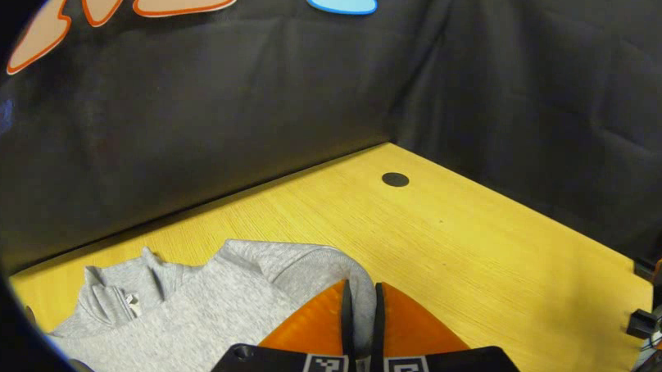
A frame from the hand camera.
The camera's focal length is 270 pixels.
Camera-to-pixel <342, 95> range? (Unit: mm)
426 mm
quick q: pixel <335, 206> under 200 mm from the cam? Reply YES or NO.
NO
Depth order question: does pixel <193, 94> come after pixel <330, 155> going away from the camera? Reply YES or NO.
NO
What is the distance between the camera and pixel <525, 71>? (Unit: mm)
502 mm
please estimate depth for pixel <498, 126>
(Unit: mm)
581 mm
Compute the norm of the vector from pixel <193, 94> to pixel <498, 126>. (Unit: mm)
694 mm
